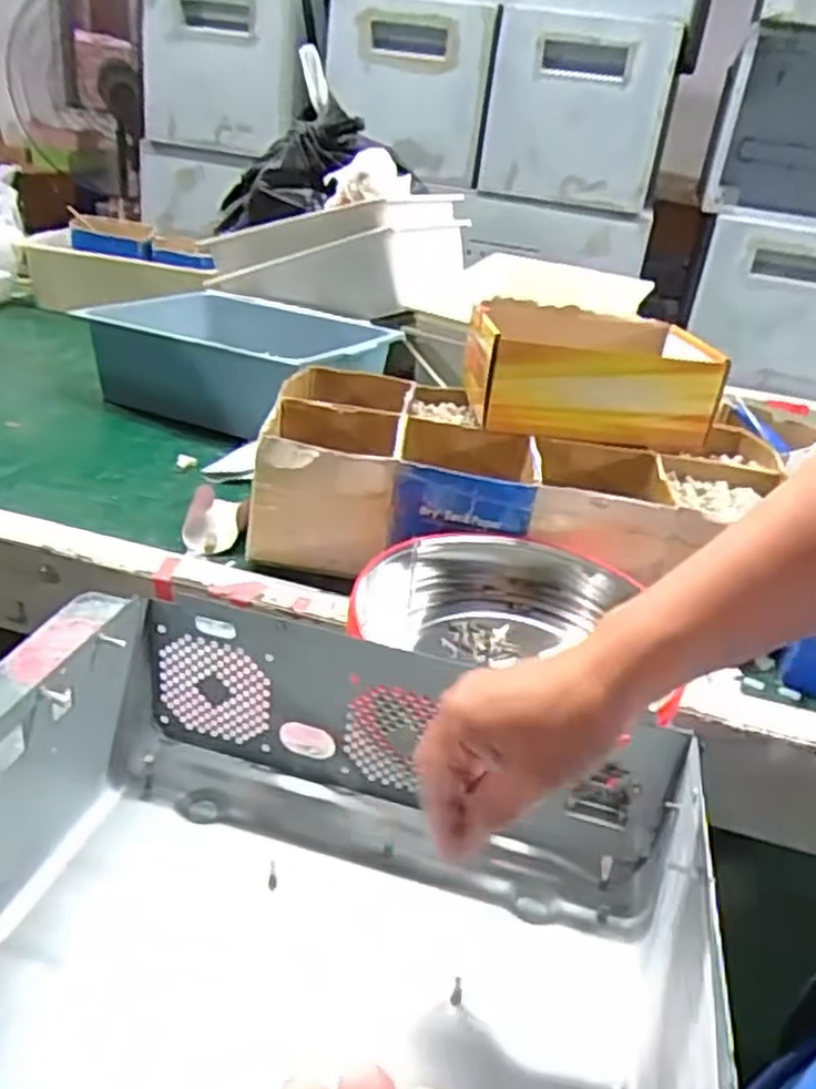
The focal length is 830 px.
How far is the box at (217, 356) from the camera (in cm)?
115.6
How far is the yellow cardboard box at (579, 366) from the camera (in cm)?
86.6
